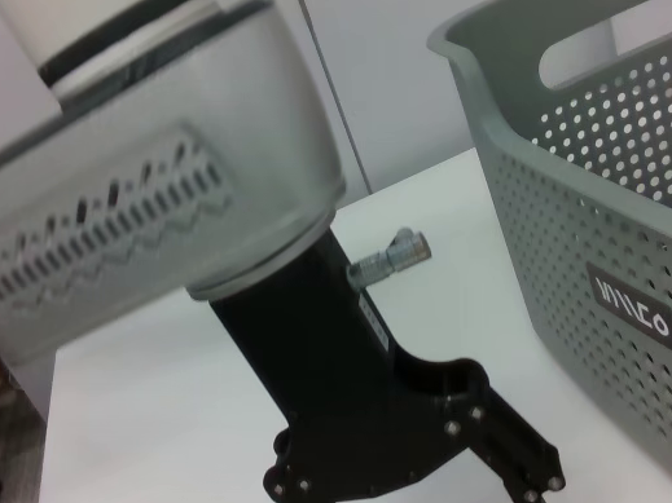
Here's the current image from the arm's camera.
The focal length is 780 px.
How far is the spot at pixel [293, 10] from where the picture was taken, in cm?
70.7 cm

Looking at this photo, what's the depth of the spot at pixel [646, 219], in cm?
25.6 cm

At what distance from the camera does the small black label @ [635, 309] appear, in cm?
30.6 cm

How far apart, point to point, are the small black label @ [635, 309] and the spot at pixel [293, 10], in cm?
49.1 cm

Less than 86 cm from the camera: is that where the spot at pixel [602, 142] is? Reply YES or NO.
YES

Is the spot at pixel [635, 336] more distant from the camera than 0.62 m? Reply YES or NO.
NO

